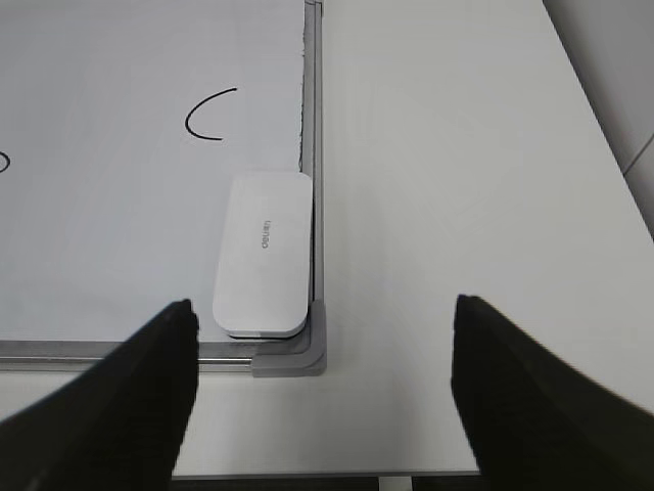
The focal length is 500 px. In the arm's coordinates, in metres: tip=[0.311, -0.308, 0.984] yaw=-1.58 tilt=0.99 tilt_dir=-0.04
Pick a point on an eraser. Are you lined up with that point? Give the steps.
Eraser: pixel (263, 255)
Where the gripper would land if lowered straight down: (300, 462)
Error right in the image: about -0.028 m
Error up in the image: about 0.126 m
Image right, in the arm's axes = (cos(yaw), sin(yaw)) = (cos(-1.58), sin(-1.58)) = (-0.009, -1.000)
Image up, in the arm's axes = (-sin(yaw), cos(yaw)) = (1.000, -0.009)
Move = error right * image right + error up * image up = -0.028 * (-0.009, -1.000) + 0.126 * (1.000, -0.009) = (0.126, 0.027) m
Target = tip + move = (0.311, -0.308) + (0.126, 0.027) = (0.437, -0.281) m
Distance to move = sqrt(0.126^2 + 0.027^2) = 0.129 m
Lined up (within 0.02 m)? 0.129 >= 0.02, so no
